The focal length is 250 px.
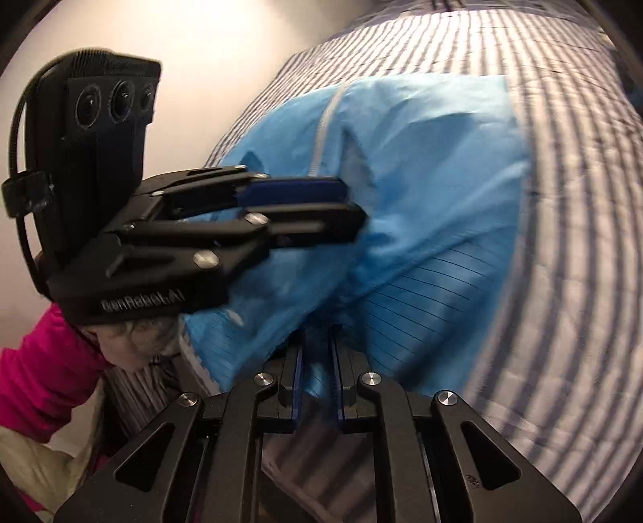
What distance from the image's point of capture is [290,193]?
0.117 metres

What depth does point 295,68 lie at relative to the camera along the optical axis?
47.3 centimetres

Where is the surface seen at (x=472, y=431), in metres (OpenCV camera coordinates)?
(0.048, 0.051, 0.051)

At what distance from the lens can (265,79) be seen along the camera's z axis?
0.502 metres

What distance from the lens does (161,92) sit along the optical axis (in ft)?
1.138

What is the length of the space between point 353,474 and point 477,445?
4.18 inches

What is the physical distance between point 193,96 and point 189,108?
3.1 centimetres

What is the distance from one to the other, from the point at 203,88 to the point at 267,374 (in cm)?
59.7

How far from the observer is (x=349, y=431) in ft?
0.226

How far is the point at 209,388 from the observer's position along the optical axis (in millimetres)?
211

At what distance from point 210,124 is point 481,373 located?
0.611 m

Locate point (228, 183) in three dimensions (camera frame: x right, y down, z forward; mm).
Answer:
(-46, -43, 118)

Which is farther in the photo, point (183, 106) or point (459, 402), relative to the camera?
point (183, 106)

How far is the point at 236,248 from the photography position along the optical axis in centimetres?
8.9

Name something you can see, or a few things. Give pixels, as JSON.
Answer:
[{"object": "wall", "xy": [200, 48]}, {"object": "pink sleeve", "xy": [44, 374]}, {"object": "garment", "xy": [422, 181]}]

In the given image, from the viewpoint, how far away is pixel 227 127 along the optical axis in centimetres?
48.6

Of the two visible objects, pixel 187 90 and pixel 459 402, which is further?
pixel 187 90
